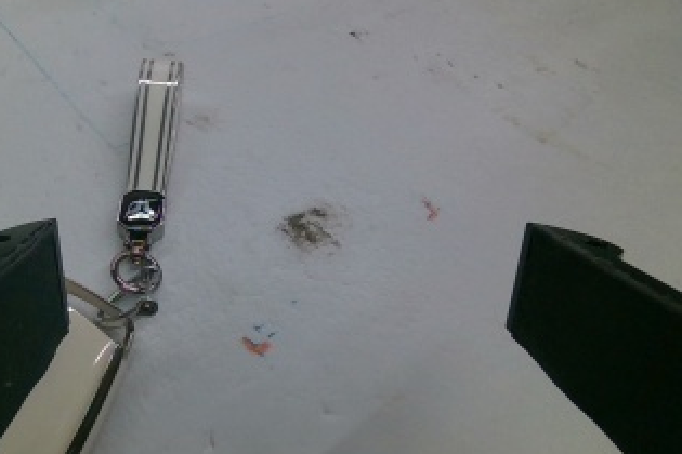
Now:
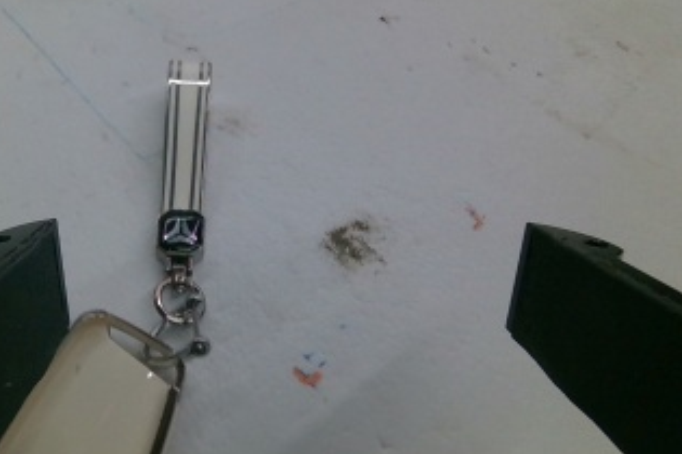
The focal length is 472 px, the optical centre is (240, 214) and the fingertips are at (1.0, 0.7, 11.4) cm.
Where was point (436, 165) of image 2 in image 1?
[395, 161]
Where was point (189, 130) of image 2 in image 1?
[155, 122]
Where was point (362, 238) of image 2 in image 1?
[318, 224]
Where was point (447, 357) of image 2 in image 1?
[394, 333]
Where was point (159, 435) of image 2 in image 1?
[102, 387]
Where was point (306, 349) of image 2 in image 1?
[257, 321]
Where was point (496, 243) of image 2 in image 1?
[449, 232]
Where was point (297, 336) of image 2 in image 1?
[249, 309]
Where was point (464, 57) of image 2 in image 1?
[428, 68]
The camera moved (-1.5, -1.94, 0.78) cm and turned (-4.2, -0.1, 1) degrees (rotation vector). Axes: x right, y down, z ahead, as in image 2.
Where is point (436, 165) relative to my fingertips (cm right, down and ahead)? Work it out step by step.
Match in image 1: (395, 161)
Lens distortion: small
Corrected for the turn = (395, 161) rotated by (4.2, 0.1, -1) degrees = (396, 123)
Parallax in y = 123 - 165 = -42 px
Pixels from centre = 123 - 214 = -91 px
Depth = (focal length * move down - pixels from centre * move ahead) / parallax = (472 * (-1.94) - (-91) * 0.78) / (-42) = (-915.68 - (-70.98)) / (-42) = -844.7 / (-42) = 20.1 cm
Right of the camera = (x - centre x) * depth / focal length = (436 - 240) * 20.1 / 472 = 8.3 cm
Down from the camera = (y - centre y) * depth / focal length = (165 - 214) * 20.1 / 472 = -2.1 cm
Offset = (right, down, depth) - fingertips = (8.3, -2.1, 20.1) - (1.0, 0.7, 11.4) = (7.3, -2.8, 8.7) cm
Between the fingers? no
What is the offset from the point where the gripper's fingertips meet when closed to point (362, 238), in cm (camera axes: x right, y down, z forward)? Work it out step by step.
Match in image 1: (318, 224)
Lens distortion: small
Corrected for the turn = (318, 224) rotated by (4.2, 0.1, -1) degrees = (319, 188)
Parallax in y = 188 - 238 = -50 px
Pixels from centre = 188 - 214 = -26 px
Depth = (focal length * move down - pixels from centre * move ahead) / parallax = (472 * (-1.94) - (-26) * 0.78) / (-50) = (-915.68 - (-20.28)) / (-50) = -895.4 / (-50) = 17.9 cm
Right of the camera = (x - centre x) * depth / focal length = (362 - 240) * 17.9 / 472 = 4.6 cm
Down from the camera = (y - centre y) * depth / focal length = (238 - 214) * 17.9 / 472 = 0.9 cm
Offset = (right, down, depth) - fingertips = (4.6, 0.9, 17.9) - (1.0, 0.7, 11.4) = (3.6, 0.2, 6.5) cm
Between the fingers? no
